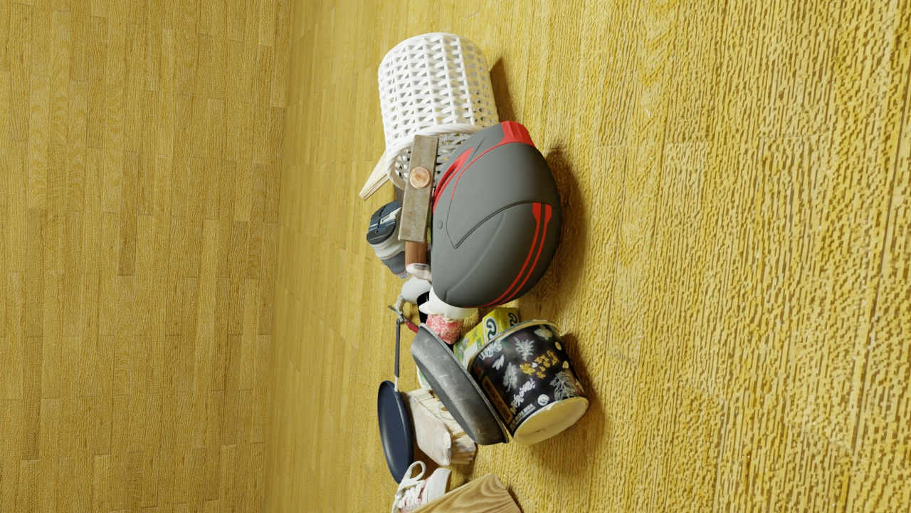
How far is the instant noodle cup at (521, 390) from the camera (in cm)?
83.5
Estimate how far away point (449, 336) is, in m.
1.123
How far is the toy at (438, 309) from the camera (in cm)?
105.2
